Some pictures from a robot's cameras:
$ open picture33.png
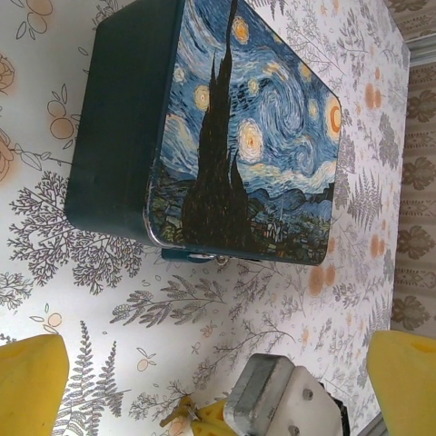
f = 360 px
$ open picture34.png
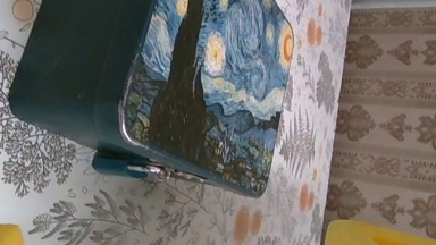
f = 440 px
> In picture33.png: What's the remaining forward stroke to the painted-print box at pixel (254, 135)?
4.7 inches
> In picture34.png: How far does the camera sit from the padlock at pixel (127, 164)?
10.0 inches
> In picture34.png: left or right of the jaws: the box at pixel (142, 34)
Left
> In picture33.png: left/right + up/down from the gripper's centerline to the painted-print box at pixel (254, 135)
0.8 inches to the right, 1.1 inches up
